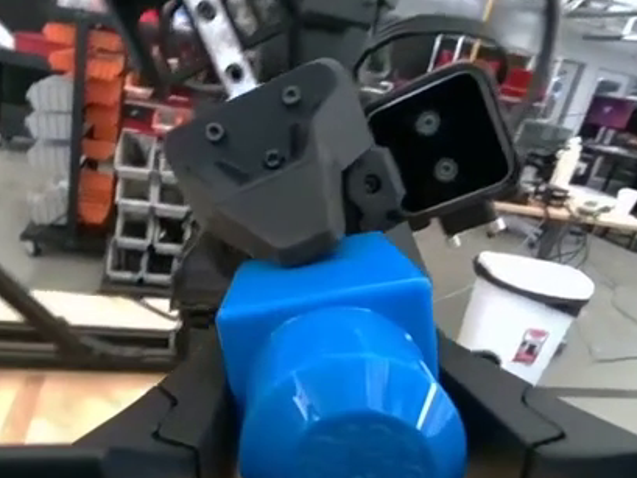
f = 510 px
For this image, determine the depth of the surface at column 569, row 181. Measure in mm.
3030 mm
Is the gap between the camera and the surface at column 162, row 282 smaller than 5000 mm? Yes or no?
Yes
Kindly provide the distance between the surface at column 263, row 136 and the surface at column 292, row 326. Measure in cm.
8.3 cm
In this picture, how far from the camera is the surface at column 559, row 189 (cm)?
291.3 cm
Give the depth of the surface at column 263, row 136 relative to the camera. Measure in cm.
14.7 cm
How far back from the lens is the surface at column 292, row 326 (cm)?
7.7 cm
